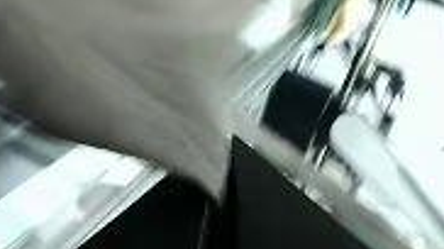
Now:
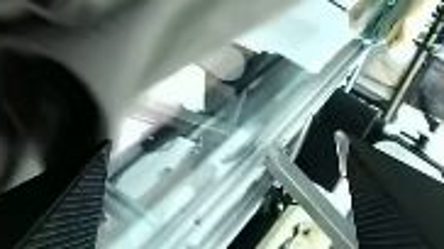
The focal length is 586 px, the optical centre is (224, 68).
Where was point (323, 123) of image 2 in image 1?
[280, 99]
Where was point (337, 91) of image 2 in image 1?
[290, 69]
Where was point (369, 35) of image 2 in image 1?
[308, 30]
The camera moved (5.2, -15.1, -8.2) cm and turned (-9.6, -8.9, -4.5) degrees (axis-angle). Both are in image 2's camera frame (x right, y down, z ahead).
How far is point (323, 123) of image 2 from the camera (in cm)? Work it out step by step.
Match in image 1: (280, 99)
Lens distortion: small
With the camera's turn undone = (280, 99) rotated by (9.6, 8.9, 4.5) degrees = (376, 8)
Shift in y = 8 − 123 = -115 px
Pixels from centre = 8 − 68 = -60 px
Depth = (focal length × move down − pixels from centre × move ahead) / shift = (586 × (-15.1) − (-60) × (-8.2)) / (-115) = (-8848.6 − 492) / (-115) = -9340.6 / (-115) = 81.2 cm
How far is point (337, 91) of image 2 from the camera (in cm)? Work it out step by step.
Match in image 1: (290, 69)
Lens distortion: small
With the camera's turn undone = (290, 69) rotated by (9.6, 8.9, 4.5) degrees = (390, -23)
Shift in y = -23 − 91 = -114 px
Pixels from centre = -23 − 68 = -91 px
Depth = (focal length × move down − pixels from centre × move ahead) / shift = (586 × (-15.1) − (-91) × (-8.2)) / (-114) = (-8848.6 − 746.2) / (-114) = -9594.8 / (-114) = 84.2 cm
